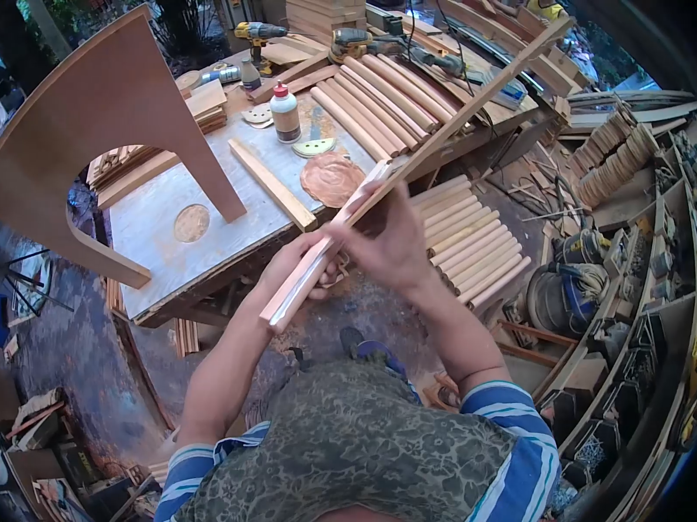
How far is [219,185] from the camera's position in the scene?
48.5cm

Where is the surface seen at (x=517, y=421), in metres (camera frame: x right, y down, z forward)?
(0.180, 0.167, 0.201)

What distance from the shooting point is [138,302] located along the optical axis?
530mm

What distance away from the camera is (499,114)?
838 mm

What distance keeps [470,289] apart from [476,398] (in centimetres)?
70.9

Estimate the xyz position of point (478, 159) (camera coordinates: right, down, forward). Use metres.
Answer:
(0.808, -0.618, 1.430)

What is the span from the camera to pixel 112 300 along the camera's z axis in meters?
0.924

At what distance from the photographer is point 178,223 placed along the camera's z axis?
2.014 ft

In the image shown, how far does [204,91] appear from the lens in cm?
65.3

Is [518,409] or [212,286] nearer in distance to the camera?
[518,409]

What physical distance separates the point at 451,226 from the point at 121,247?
1137 mm

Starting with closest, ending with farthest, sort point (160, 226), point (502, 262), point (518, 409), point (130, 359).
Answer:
1. point (518, 409)
2. point (160, 226)
3. point (502, 262)
4. point (130, 359)

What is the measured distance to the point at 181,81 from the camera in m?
0.656

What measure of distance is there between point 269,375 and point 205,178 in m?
1.195

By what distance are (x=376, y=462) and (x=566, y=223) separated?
7.610 ft

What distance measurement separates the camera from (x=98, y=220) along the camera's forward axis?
1.622 meters

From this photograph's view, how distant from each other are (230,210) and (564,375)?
4.013 feet

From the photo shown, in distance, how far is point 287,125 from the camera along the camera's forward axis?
2.054ft

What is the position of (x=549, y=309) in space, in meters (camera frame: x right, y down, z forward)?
(1.127, 0.270, 1.168)

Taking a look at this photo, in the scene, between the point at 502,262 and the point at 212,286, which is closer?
the point at 212,286

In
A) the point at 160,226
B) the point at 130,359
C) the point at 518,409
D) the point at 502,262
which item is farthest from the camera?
the point at 130,359

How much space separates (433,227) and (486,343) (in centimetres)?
67.7
